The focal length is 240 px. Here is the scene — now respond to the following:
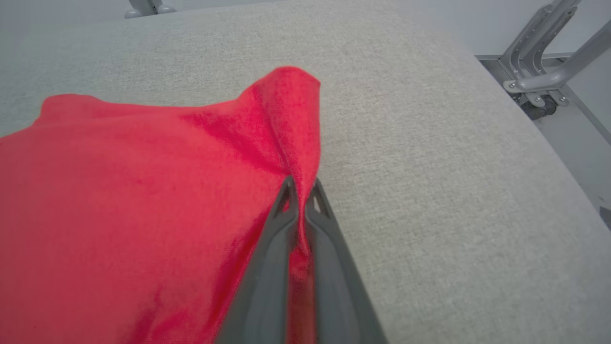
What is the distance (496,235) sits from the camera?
5.28 inches

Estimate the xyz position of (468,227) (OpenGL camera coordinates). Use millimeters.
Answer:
(97, -35, -135)

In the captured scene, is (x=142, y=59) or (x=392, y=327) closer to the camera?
(x=392, y=327)

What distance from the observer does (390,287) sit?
0.391 feet

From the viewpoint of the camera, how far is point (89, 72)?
0.18 metres

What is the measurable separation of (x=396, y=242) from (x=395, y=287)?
2.3 centimetres

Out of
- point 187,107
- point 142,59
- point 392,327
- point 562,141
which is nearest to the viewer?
point 392,327

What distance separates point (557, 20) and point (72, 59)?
42.72 inches

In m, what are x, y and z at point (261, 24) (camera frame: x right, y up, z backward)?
(-0.041, 0.139, -0.222)

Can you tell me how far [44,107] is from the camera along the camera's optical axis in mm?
157

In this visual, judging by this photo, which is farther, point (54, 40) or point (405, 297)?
point (54, 40)

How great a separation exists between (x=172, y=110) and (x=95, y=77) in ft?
0.28

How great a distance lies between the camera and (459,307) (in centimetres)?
11.7

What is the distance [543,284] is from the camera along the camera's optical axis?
12.3 centimetres

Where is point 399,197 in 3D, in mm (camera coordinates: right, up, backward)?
(56, -17, -135)

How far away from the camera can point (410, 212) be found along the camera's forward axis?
13.4 cm

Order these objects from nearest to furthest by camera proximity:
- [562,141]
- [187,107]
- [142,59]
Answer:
1. [187,107]
2. [142,59]
3. [562,141]

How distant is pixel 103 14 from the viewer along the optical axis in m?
0.47

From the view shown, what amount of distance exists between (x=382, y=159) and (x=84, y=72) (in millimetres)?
240

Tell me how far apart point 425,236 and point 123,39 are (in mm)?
292

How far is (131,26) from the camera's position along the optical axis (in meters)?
0.22

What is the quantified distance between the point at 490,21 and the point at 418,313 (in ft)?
2.88

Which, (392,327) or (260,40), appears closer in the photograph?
(392,327)
